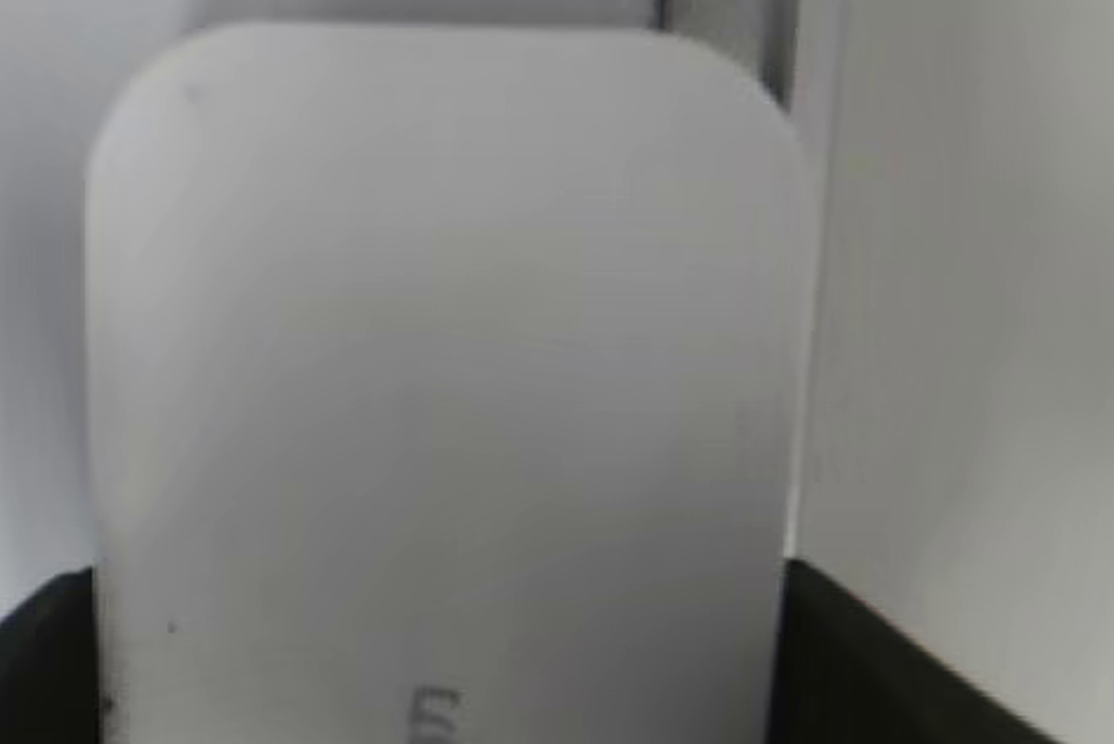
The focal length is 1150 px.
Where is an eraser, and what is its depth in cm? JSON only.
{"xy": [433, 350], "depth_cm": 10.0}
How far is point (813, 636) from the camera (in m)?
0.10
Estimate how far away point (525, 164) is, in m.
0.09
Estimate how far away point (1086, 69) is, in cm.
12.0
